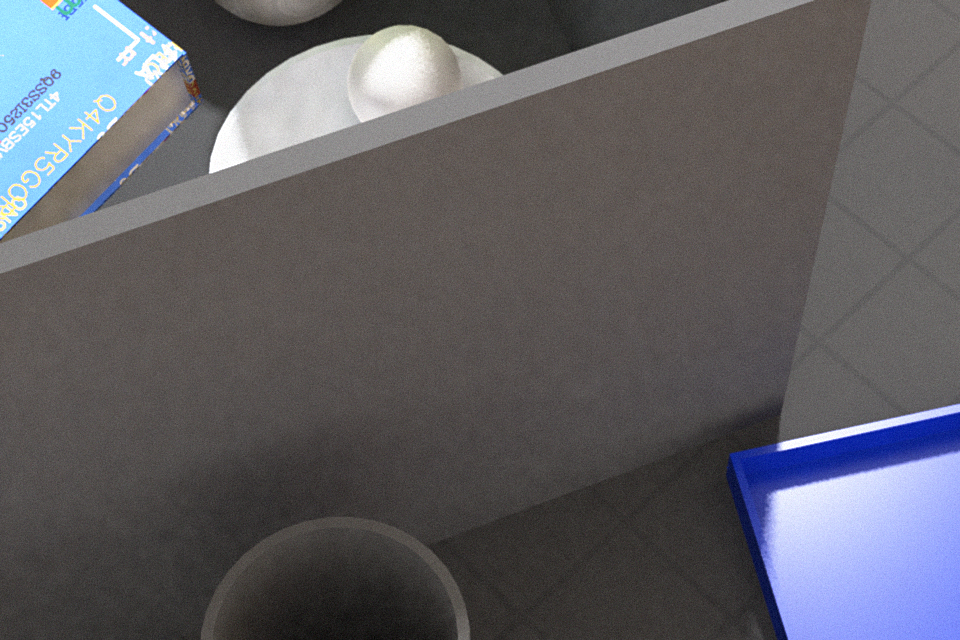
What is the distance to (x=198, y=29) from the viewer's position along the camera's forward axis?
28.53 inches

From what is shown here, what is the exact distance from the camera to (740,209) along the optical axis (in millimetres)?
517

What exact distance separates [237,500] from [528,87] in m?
0.169

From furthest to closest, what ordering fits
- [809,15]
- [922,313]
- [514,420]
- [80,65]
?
[922,313]
[514,420]
[80,65]
[809,15]

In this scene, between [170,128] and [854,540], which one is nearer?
[170,128]

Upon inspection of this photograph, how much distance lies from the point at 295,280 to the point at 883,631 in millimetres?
239

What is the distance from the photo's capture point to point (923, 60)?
27.96 inches

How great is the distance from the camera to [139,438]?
19.66 inches

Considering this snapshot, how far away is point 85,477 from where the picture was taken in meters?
0.506

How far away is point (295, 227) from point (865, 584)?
0.822 ft

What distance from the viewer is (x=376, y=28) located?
72.2 centimetres

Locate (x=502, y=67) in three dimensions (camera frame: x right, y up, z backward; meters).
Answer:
(0.008, 0.091, -0.711)

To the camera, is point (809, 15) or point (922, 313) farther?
point (922, 313)

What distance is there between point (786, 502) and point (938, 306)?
0.092 metres

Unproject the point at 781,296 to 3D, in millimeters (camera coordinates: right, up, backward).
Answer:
(87, 7, -569)

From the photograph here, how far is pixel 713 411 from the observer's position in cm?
61.9

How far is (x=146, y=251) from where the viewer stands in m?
0.432

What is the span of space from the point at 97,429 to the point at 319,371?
0.191ft

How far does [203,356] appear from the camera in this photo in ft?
1.568

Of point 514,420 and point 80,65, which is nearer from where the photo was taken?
point 80,65

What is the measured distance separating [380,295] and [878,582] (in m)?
0.211

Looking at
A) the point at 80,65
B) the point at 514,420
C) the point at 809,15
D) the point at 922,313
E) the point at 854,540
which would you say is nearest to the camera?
the point at 809,15

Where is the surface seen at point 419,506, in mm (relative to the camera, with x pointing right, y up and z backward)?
(-18, -57, -596)
